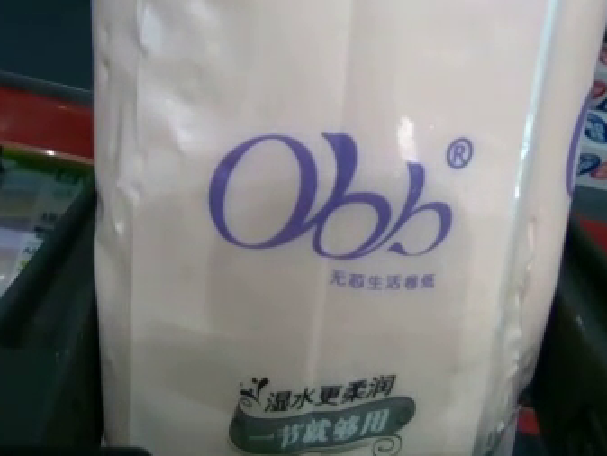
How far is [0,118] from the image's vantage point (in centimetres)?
36.0

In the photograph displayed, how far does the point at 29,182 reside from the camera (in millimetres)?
754

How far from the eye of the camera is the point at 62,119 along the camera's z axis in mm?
362

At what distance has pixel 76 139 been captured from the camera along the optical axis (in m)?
0.37
